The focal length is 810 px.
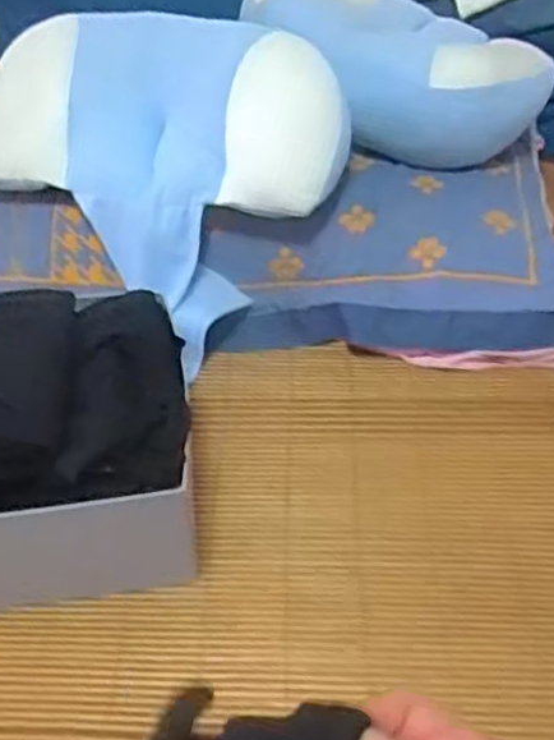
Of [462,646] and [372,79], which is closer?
[462,646]

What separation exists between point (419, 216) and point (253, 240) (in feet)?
0.55

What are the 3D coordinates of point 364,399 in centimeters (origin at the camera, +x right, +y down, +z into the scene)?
(8.1, 2.8, 75.7)

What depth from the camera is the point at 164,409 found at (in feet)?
1.89

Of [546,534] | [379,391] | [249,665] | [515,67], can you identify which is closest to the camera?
[249,665]

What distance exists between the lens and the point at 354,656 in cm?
57.1

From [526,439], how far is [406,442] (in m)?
0.11

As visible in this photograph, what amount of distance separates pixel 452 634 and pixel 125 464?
0.882ft

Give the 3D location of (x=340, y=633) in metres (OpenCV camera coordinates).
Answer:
(0.047, 0.194, 0.585)

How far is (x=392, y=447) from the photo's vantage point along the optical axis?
28.02 inches

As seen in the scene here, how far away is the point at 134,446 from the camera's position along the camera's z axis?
1.827 feet

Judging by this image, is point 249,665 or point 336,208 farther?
point 336,208

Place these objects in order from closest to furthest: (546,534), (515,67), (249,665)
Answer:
(249,665), (546,534), (515,67)

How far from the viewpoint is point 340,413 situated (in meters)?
0.75

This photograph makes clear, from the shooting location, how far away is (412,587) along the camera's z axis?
613 mm

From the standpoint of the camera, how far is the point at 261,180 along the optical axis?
76.7 cm

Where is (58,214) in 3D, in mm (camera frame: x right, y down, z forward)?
(-225, -159, 842)

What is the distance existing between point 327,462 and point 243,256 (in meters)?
0.23

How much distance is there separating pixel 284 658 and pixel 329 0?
0.72 meters

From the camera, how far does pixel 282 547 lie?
64.2 cm

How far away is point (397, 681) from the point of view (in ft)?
1.83

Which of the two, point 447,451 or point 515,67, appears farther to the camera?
point 515,67

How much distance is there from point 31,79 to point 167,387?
42.5cm
